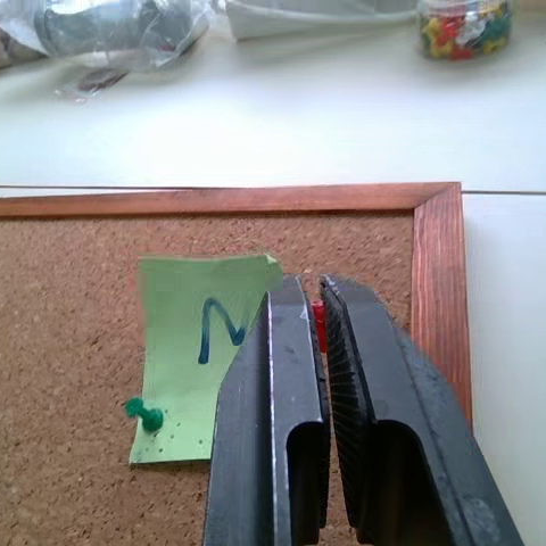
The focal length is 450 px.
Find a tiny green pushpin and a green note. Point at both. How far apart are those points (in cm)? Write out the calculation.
Tiny green pushpin: at (152, 418), depth ≈ 14.1 cm
Green note: at (200, 304), depth ≈ 15.8 cm
Gap across the image ≈ 3.7 cm
Depth gap = 15.8 − 14.1 = 1.7 cm
Total distance = √(gap across the image² + depth gap²) = √(3.7² + 1.7²) = 4.1 cm
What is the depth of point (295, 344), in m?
0.071
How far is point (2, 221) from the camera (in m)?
0.258
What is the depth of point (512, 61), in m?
0.245
